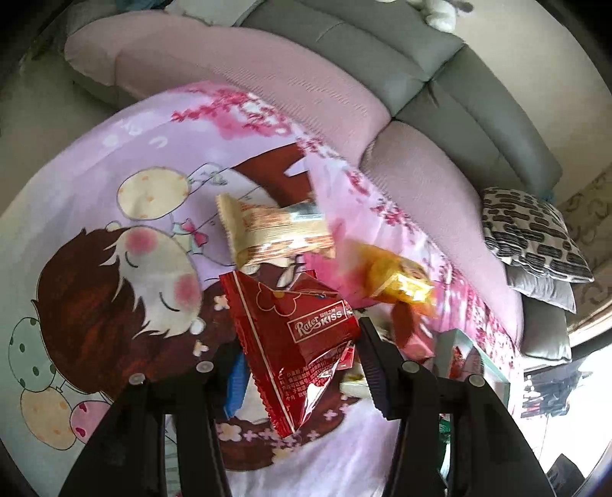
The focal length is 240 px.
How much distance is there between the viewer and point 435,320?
28.6 cm

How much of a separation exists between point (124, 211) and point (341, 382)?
0.231m

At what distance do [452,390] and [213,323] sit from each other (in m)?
0.158

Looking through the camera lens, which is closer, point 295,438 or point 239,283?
point 239,283

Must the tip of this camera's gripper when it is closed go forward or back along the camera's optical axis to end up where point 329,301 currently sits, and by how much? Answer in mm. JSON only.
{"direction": "back", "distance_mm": 30}

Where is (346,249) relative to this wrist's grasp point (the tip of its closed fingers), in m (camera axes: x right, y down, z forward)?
(0.045, -0.050, 0.121)

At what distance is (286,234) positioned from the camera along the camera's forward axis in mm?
174

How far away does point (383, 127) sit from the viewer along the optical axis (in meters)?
0.619

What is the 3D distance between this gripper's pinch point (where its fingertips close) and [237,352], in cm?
5.2

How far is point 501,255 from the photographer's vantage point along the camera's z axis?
0.466m

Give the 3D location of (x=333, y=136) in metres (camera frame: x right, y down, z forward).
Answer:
(0.053, -0.237, 0.391)

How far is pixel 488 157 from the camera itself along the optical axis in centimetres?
63.7

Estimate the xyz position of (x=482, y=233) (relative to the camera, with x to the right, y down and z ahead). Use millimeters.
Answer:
(466, -79, 485)

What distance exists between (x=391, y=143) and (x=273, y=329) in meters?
0.577

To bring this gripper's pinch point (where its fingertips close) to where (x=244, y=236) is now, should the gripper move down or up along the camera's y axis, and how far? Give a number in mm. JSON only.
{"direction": "up", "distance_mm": 54}

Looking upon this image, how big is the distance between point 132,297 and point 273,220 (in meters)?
0.122

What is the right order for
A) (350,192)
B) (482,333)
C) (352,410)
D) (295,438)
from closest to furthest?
(295,438)
(352,410)
(350,192)
(482,333)

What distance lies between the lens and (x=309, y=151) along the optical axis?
292 millimetres

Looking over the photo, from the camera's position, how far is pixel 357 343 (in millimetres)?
104

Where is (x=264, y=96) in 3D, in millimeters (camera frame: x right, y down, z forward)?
(-75, -307, 348)

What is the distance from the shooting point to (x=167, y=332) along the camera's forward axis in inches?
5.70

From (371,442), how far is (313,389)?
0.165 meters

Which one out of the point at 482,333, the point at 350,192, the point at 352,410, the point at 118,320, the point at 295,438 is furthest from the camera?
the point at 482,333

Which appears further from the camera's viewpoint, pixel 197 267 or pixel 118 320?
pixel 197 267

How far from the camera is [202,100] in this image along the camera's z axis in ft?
0.789

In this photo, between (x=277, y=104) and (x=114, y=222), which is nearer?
(x=114, y=222)

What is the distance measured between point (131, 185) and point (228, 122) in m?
0.151
